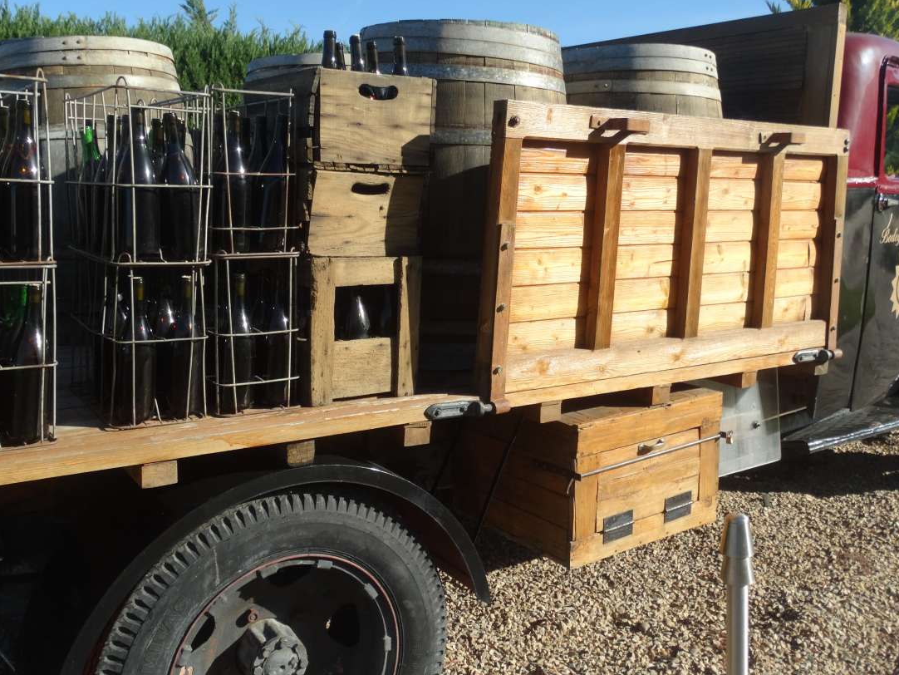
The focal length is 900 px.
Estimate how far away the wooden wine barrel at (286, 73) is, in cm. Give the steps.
Edge pixels: (246, 72), (320, 66)
Actual size ≈ 32.2 cm
Size in the image = √((320 - 246)² + (72 - 66)²) = 74 px
Depth = focal length · actual size / size in the image = 900 · 32.2 / 74 = 391.6 cm
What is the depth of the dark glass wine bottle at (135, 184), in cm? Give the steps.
Edge pixels: (134, 107), (138, 260)
Actual size ≈ 39.3 cm
Size in the image = √((138 - 134)² + (260 - 107)²) = 153 px
Depth = focal length · actual size / size in the image = 900 · 39.3 / 153 = 231.2 cm
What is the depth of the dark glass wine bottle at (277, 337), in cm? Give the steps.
Edge pixels: (275, 272), (274, 407)
Actual size ≈ 36.8 cm
Size in the image = √((275 - 274)² + (407 - 272)²) = 135 px
Depth = focal length · actual size / size in the image = 900 · 36.8 / 135 = 245.3 cm
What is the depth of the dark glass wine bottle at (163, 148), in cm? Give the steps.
Edge pixels: (159, 118), (163, 177)
Actual size ≈ 16.3 cm
Size in the image = √((163 - 159)² + (177 - 118)²) = 59 px
Depth = focal length · actual size / size in the image = 900 · 16.3 / 59 = 248.6 cm
